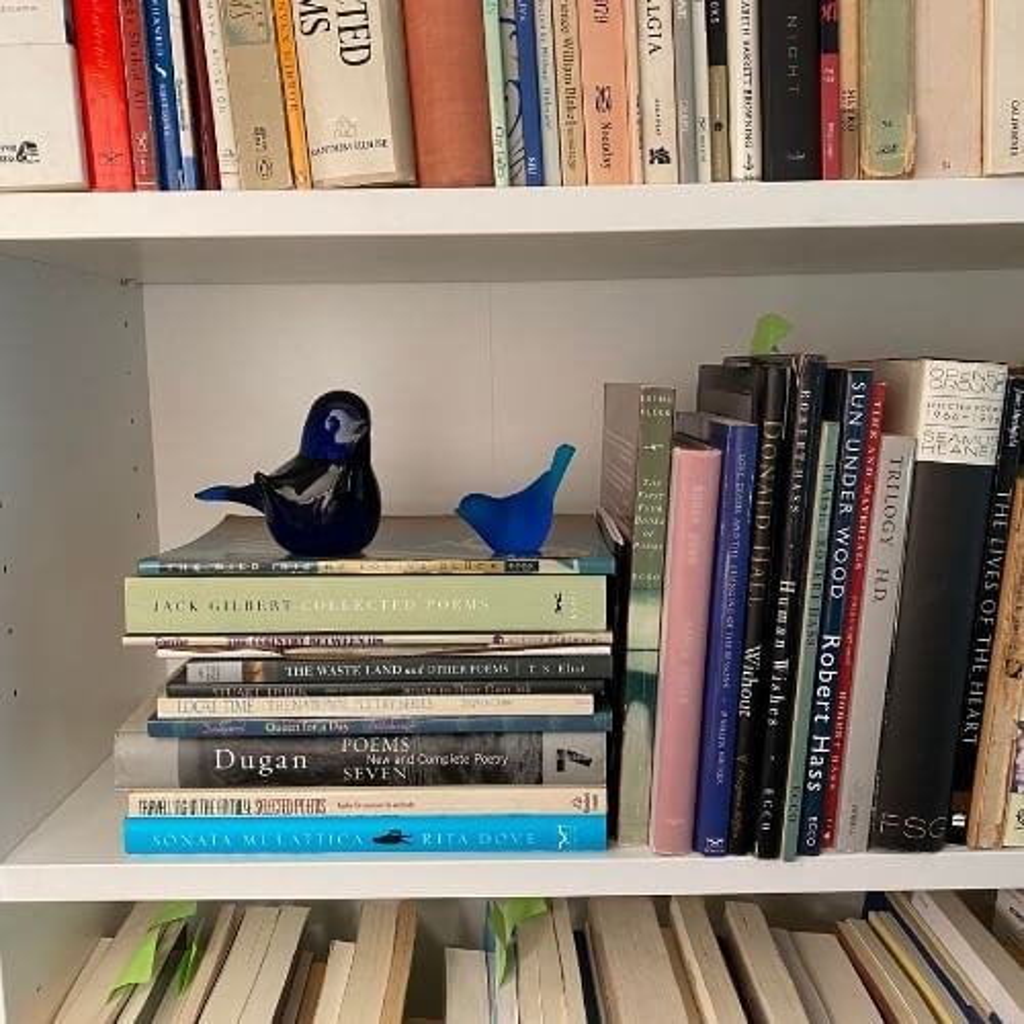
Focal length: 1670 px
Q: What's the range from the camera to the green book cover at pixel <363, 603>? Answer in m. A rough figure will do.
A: 0.77
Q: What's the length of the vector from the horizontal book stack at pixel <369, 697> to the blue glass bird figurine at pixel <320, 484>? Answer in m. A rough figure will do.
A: 0.10
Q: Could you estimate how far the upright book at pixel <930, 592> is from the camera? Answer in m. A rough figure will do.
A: 0.76
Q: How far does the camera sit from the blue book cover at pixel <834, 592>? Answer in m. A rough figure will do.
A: 0.76
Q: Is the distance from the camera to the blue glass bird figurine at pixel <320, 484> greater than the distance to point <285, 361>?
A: no
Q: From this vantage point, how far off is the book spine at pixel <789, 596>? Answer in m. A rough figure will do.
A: 0.76
